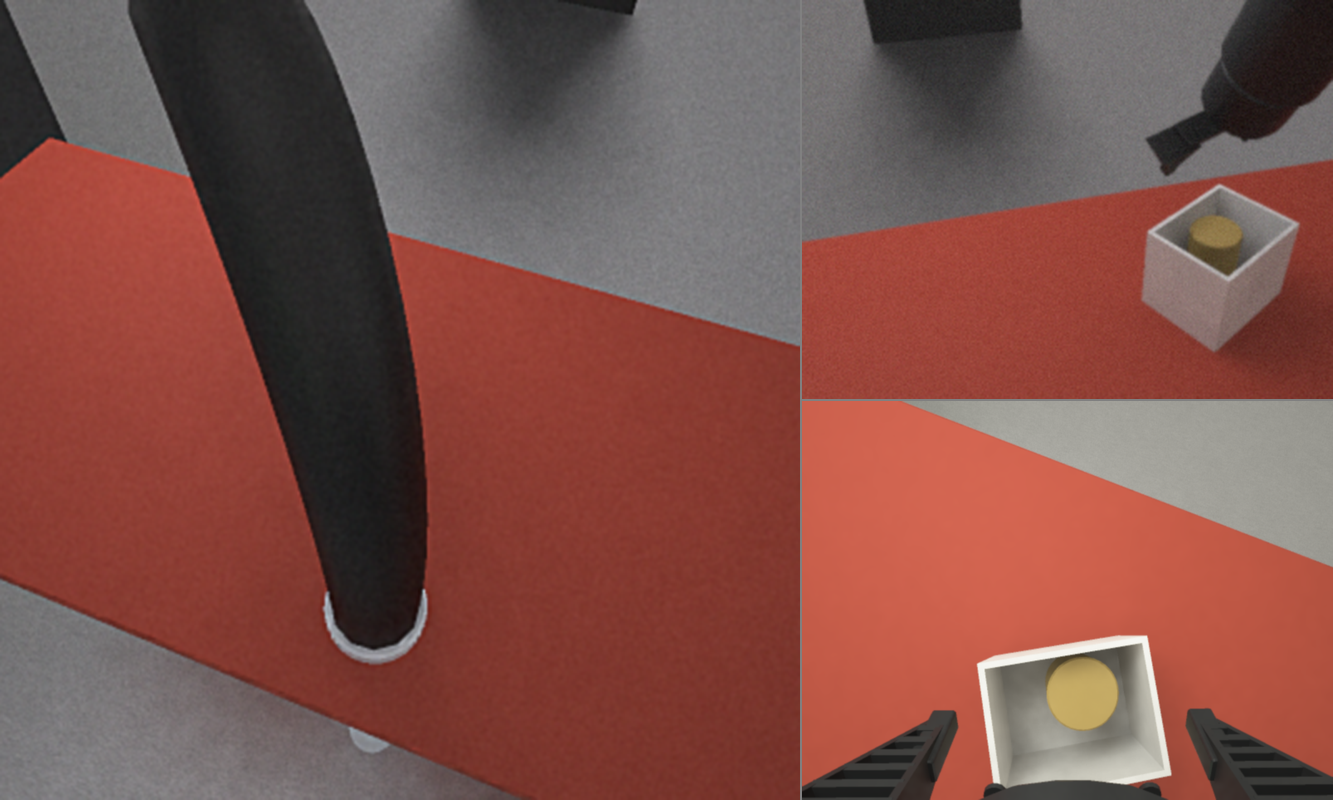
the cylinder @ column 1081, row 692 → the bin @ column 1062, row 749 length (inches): 2.9
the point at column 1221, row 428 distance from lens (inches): 47.2
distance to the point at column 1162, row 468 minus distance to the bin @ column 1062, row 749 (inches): 35.4
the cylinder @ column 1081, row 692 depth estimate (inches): 8.7
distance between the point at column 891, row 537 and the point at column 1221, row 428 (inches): 48.3
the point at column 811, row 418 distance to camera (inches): 11.5
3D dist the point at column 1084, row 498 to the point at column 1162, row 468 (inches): 38.4
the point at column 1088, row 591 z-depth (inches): 11.6
